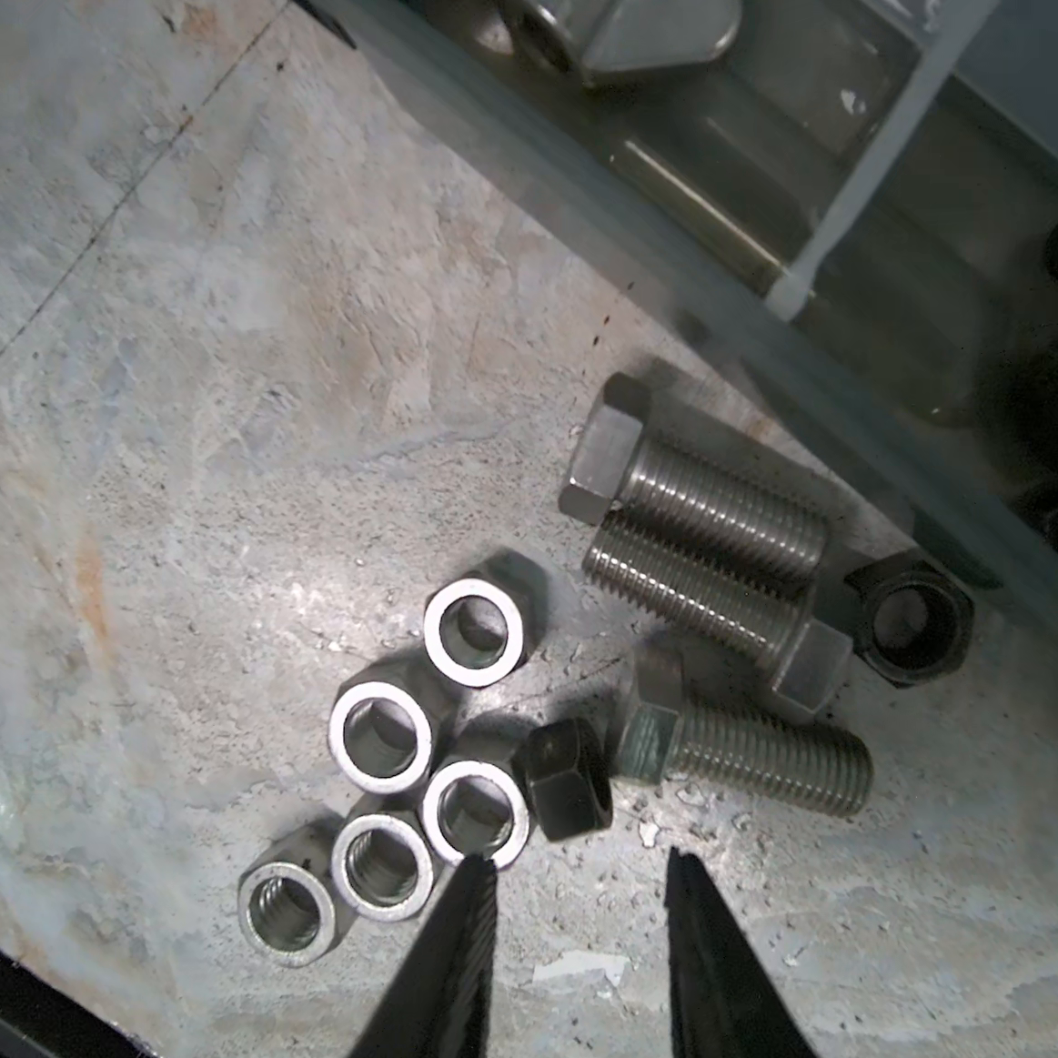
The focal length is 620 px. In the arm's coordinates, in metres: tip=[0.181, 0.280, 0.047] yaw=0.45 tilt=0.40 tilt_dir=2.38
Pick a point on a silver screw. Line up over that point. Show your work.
Silver screw: pixel (809, 767)
Going straight down, the gripper lands at: (582, 812)
Gap right in the image ~ 0.041 m
Gap up in the image ~ 0.009 m
Image right, in the arm's axes = (cos(yaw), sin(yaw)) = (cos(0.45), sin(0.45)) = (0.900, 0.435)
Image up, in the arm's axes = (-sin(yaw), cos(yaw)) = (-0.435, 0.900)
Move = gap right * image right + gap up * image up = 0.041 * (0.900, 0.435) + 0.009 * (-0.435, 0.900) = (0.033, 0.026) m
Target = tip + move = (0.181, 0.280) + (0.033, 0.026) = (0.214, 0.306) m
Length of the move = sqrt(0.033**2 + 0.026**2) = 0.042 m
Lined up to begin with (within 0.02 m)? 0.042 >= 0.02, so no
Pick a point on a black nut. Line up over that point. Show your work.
Black nut: pixel (560, 760)
Going straight down, the gripper lands at: (582, 812)
Gap right in the image ~ -0.005 m
Gap up in the image ~ 0.009 m
Image right, in the arm's axes = (cos(yaw), sin(yaw)) = (cos(0.45), sin(0.45)) = (0.900, 0.435)
Image up, in the arm's axes = (-sin(yaw), cos(yaw)) = (-0.435, 0.900)
Move = gap right * image right + gap up * image up = -0.005 * (0.900, 0.435) + 0.009 * (-0.435, 0.900) = (-0.008, 0.006) m
Target = tip + move = (0.181, 0.280) + (-0.008, 0.006) = (0.173, 0.286) m
Length of the move = sqrt((-0.008)**2 + 0.006**2) = 0.010 m
Lined up to begin with (within 0.02 m)? 0.010 < 0.02, so yes
